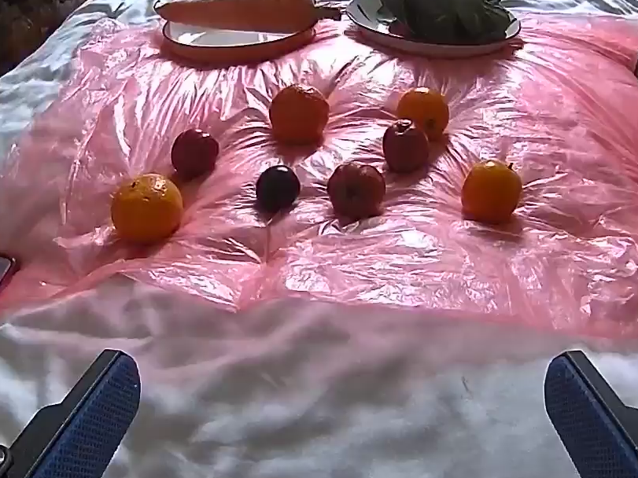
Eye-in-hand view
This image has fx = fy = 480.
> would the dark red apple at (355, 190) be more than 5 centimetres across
nope
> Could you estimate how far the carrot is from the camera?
47.2 centimetres
